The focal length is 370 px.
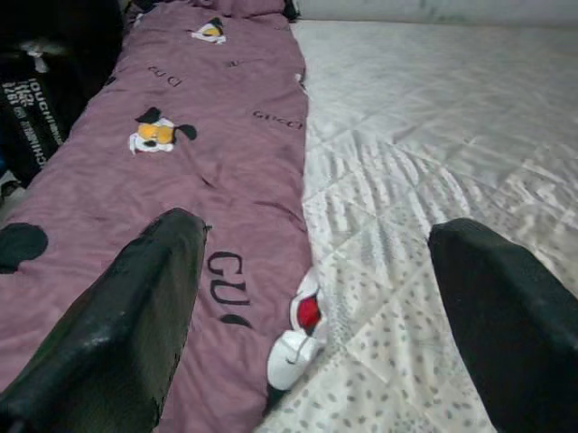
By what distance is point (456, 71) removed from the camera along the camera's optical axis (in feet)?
3.141

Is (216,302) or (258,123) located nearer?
(216,302)

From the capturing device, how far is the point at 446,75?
937mm

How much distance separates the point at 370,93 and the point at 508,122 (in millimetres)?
299

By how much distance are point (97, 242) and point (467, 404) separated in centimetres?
46.8

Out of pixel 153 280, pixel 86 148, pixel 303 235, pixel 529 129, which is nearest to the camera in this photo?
pixel 153 280

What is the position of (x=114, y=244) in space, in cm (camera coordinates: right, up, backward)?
(-22.6, -4.0, -47.4)

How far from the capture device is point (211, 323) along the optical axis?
1.191 ft

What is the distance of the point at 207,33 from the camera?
0.957 meters

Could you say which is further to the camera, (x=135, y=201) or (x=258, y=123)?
(x=258, y=123)

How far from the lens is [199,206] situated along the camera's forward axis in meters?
0.525

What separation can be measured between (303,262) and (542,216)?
39.9 centimetres

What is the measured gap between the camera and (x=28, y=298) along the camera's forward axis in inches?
16.34

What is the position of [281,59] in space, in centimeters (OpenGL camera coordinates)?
(-2.0, 37.5, -89.5)

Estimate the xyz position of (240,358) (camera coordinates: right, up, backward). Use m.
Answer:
(-0.045, -0.135, -0.343)

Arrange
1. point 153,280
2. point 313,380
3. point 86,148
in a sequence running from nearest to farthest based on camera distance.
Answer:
point 153,280
point 313,380
point 86,148

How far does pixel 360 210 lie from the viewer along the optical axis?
22.08 inches

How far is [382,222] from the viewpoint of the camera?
1.785ft

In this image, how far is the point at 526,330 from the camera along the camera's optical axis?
0.062 m

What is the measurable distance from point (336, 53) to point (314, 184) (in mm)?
582

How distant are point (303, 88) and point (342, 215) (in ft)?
1.395

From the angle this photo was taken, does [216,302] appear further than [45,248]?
No

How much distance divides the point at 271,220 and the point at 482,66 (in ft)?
2.757
